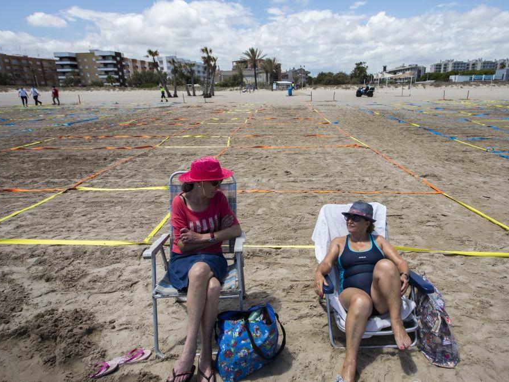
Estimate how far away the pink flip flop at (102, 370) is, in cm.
225.2
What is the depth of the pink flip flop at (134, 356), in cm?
235.2
